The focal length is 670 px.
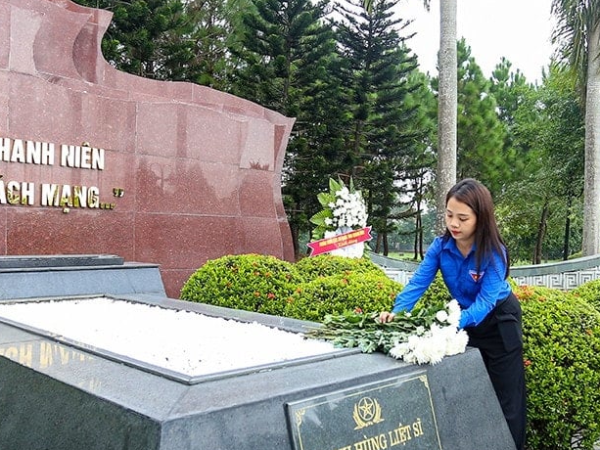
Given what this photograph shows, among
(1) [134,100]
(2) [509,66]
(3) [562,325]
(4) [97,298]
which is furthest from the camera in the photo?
(2) [509,66]

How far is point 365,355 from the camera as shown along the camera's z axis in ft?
9.53

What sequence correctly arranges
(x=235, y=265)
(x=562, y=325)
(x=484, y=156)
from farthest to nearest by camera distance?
(x=484, y=156) > (x=235, y=265) > (x=562, y=325)

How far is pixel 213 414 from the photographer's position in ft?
6.41

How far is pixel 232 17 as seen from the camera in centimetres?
2096

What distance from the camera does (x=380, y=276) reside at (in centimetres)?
578

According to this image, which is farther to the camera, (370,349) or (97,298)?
(97,298)

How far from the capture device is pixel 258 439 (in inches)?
80.2

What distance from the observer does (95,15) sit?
717cm

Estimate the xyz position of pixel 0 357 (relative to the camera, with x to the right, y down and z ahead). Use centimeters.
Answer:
(-124, 55, 267)

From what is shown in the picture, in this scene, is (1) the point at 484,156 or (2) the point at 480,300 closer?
(2) the point at 480,300

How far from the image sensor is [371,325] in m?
3.31

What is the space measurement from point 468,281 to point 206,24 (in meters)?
18.8

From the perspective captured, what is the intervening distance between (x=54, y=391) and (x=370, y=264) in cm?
590

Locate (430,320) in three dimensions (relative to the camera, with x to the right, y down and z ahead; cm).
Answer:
(62, 46, 318)

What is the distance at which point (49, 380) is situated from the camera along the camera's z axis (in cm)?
230

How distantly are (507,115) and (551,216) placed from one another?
25.4 feet

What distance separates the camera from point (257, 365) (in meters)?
2.54

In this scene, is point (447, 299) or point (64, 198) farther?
point (64, 198)

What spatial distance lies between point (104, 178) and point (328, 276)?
2821mm

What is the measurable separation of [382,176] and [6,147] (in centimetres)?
1780

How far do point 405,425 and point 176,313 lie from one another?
87.4 inches

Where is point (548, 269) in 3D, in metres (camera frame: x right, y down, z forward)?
(4.71, 0.87, 12.81)
